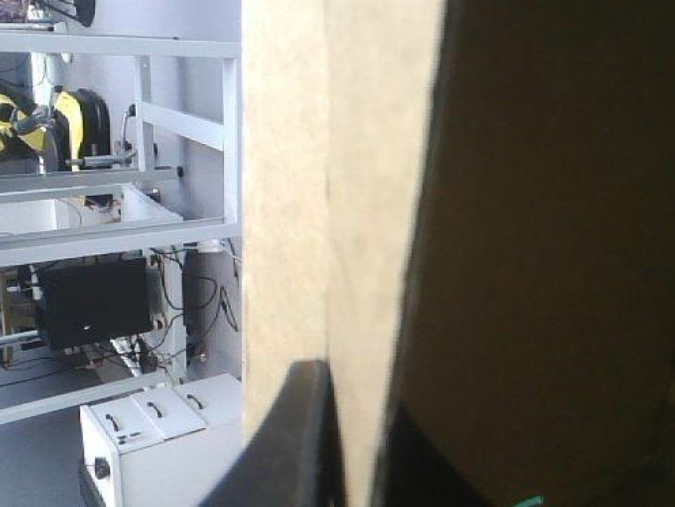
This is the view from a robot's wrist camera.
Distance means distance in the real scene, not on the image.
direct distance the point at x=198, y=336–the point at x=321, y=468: 273.9 cm
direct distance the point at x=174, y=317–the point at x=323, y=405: 261.6 cm
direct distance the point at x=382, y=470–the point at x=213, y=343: 262.9 cm
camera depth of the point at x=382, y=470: 7.9 cm
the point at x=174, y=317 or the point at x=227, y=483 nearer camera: The point at x=227, y=483
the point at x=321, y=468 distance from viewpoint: 8.8 cm
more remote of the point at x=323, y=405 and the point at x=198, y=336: The point at x=198, y=336
